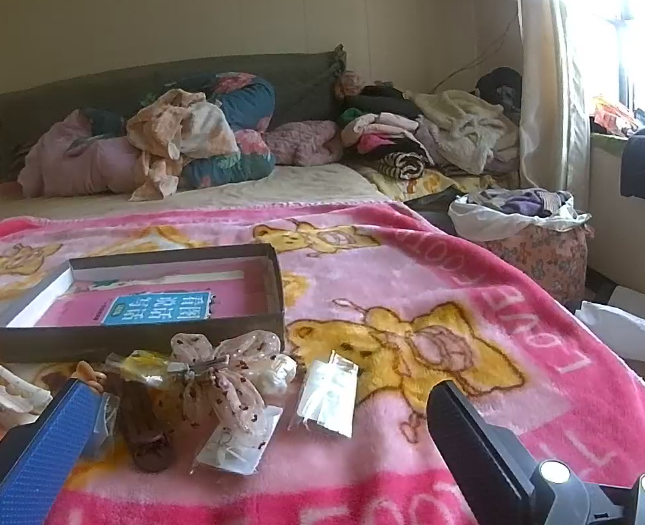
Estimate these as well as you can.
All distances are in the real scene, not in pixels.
Euclidean distance pixel (296, 100) to pixel (72, 184)	1.25 m.
camera depth of pixel (528, 355)	0.35 m.
camera range to pixel (72, 184)	1.38 m.
est. distance pixel (404, 109) to pixel (528, 355)	1.76 m.
